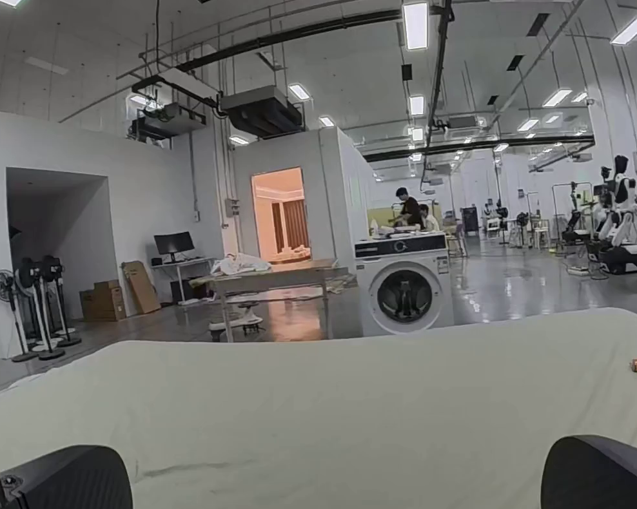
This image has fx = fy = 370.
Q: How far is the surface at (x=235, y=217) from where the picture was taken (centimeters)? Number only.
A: 769
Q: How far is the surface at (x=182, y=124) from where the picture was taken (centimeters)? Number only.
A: 654
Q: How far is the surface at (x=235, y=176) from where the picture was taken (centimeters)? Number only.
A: 779
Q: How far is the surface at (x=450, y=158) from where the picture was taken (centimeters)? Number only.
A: 818
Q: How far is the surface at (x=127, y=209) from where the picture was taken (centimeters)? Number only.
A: 579
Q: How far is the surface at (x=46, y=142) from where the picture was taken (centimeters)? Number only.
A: 430
